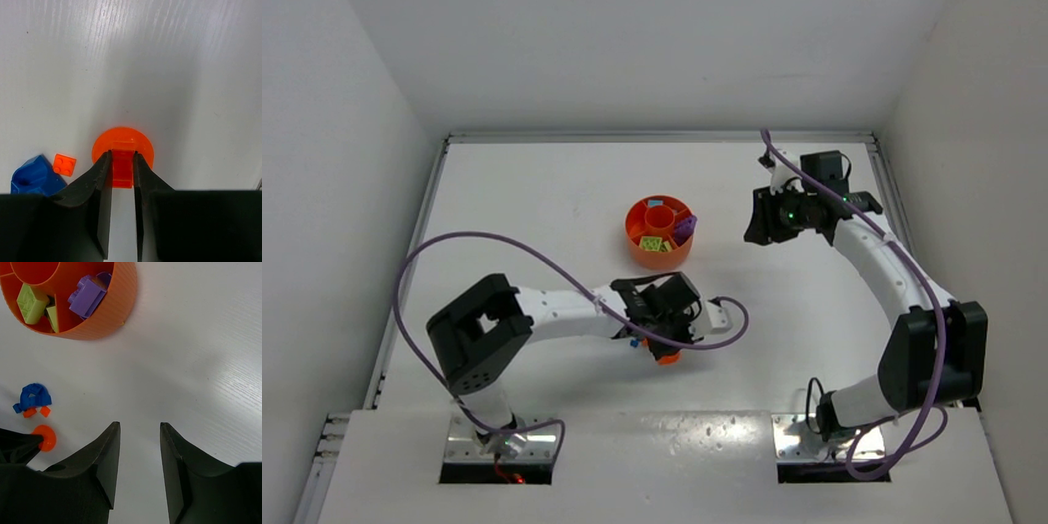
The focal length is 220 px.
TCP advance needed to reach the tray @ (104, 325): 0.146 meters
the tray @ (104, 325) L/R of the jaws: left
